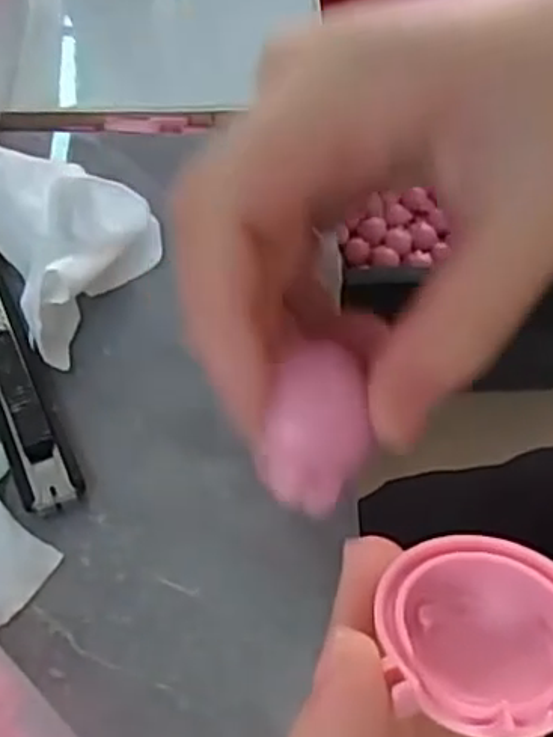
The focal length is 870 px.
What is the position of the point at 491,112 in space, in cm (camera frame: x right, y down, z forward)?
(3.9, -4.8, 17.1)

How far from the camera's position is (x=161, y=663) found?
18.9 cm

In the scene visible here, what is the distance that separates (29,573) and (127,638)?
0.027m

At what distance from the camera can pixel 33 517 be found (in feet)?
0.653

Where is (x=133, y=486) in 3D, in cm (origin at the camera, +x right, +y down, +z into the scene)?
(-3.5, 2.9, 20.8)

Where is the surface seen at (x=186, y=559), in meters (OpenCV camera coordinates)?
(-0.022, 0.045, 0.201)

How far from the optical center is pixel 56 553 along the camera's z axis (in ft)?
0.648

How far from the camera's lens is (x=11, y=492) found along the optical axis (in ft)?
0.653

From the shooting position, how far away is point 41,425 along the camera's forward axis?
202 millimetres

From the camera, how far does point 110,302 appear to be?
0.767ft

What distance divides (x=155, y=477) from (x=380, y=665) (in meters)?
0.105

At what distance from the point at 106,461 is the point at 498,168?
0.109m

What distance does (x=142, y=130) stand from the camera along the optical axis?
269mm

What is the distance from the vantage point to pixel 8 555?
195 millimetres

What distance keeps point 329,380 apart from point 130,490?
61 mm

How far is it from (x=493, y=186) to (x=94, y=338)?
10.7 centimetres

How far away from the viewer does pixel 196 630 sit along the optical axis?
194 mm

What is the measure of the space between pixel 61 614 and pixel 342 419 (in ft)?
0.256
